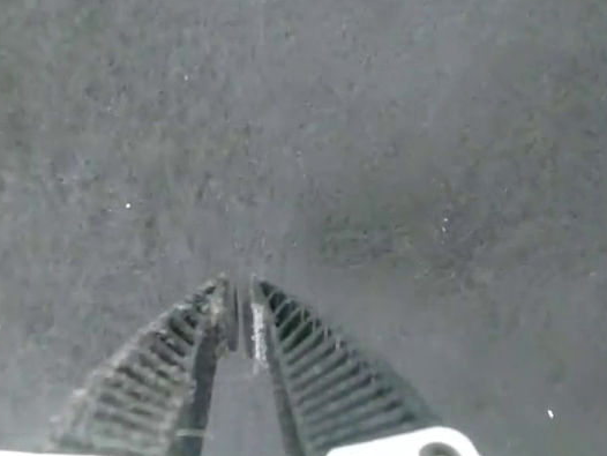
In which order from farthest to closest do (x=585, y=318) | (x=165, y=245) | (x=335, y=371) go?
(x=585, y=318), (x=165, y=245), (x=335, y=371)

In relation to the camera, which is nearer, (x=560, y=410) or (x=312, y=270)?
(x=312, y=270)

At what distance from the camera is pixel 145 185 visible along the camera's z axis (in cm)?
14.6

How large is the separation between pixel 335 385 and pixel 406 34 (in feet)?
0.320

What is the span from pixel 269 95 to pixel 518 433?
5.38 inches

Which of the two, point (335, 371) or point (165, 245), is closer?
point (335, 371)

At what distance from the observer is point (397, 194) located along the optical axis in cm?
15.5

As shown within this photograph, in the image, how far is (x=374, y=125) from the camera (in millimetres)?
149

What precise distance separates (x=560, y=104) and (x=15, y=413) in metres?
0.186

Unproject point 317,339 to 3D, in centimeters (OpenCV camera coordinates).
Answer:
(0.3, 2.2, 10.5)

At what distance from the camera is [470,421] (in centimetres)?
17.6

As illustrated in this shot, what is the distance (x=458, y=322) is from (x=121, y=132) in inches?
4.56

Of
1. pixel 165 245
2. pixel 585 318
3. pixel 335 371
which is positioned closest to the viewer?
pixel 335 371

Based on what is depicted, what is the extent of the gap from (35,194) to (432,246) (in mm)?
116

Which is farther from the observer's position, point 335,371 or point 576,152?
point 576,152

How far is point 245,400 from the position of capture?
165 millimetres

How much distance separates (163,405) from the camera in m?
0.087

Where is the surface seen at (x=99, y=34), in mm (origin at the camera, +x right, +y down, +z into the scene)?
(-54, -51, 135)

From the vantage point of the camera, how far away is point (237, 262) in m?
0.154

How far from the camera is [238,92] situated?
0.468 feet

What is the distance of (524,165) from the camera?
0.157 metres

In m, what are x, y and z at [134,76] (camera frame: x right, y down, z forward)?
(-0.045, -0.041, 0.139)

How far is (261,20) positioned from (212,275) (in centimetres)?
7.3
